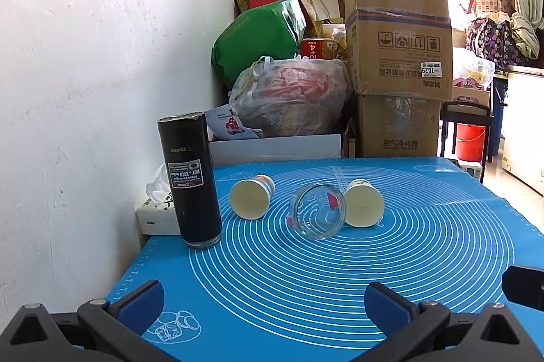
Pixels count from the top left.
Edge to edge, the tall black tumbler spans six centimetres.
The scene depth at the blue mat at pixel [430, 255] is thirty-seven centimetres.
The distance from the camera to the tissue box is forty-seven centimetres.
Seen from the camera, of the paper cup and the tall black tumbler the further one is the paper cup.
